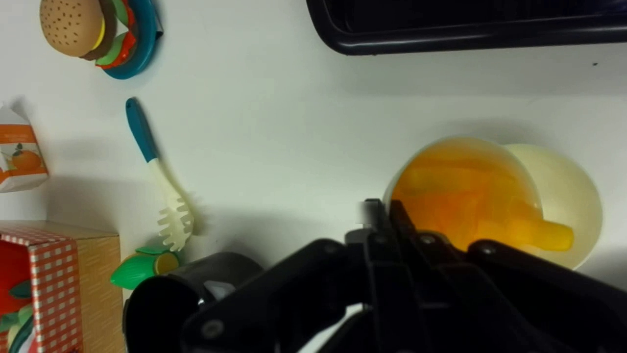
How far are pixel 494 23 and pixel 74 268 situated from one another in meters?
0.413

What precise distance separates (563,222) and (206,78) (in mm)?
300

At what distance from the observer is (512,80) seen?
235 millimetres

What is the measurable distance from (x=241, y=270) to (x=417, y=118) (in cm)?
18.3

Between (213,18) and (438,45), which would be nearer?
(438,45)

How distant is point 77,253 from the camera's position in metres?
0.357

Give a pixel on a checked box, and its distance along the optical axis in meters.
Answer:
(53,289), 0.335 meters

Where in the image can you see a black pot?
[230, 267]

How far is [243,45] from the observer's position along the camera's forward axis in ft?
1.037

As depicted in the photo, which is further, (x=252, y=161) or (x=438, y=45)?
(x=252, y=161)

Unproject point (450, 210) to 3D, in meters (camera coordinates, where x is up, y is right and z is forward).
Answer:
(-0.017, 0.070, 0.184)

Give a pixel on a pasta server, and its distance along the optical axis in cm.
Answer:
(140, 130), 36.4 cm

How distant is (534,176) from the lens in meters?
0.208

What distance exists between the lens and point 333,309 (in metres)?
0.123

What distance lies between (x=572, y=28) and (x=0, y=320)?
1.866 ft

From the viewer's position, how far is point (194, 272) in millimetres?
274

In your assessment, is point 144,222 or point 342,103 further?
point 144,222

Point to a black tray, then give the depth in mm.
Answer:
(440, 41), 223 mm

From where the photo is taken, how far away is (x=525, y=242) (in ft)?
0.574

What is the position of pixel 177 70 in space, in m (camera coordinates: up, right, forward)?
(0.104, -0.134, 0.349)

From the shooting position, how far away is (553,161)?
0.201m
